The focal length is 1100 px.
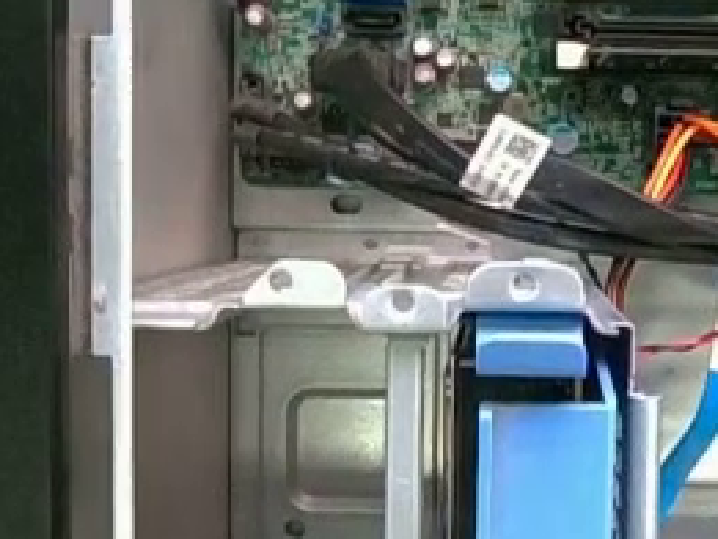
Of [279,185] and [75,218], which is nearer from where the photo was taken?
[75,218]

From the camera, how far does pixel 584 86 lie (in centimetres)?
29.2

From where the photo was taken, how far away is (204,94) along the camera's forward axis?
0.283 meters

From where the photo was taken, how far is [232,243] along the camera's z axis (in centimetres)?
31.5

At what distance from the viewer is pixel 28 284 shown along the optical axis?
6.01 inches

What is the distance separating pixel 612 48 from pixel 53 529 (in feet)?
0.600

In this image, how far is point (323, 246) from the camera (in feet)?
1.031

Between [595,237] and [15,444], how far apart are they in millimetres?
133

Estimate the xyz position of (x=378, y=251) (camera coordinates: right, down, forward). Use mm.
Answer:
(6, -5, 313)

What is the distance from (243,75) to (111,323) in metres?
0.152

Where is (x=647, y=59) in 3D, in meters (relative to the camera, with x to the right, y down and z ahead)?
(0.075, -0.055, 0.275)

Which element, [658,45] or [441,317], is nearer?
[441,317]

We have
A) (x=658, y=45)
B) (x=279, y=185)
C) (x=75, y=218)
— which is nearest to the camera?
(x=75, y=218)

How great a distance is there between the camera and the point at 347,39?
0.980ft

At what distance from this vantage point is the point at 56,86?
0.497 ft

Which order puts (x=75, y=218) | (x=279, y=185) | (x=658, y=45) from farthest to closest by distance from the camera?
(x=279, y=185) > (x=658, y=45) > (x=75, y=218)

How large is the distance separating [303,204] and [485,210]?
85 millimetres

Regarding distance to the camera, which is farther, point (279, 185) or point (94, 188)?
point (279, 185)

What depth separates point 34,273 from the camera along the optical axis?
15.2cm

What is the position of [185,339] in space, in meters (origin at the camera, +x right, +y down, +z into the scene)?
(-0.042, 0.017, 0.280)

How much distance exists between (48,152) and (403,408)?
2.45 inches

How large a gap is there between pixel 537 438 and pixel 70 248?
7.2 cm

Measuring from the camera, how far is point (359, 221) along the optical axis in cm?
31.2
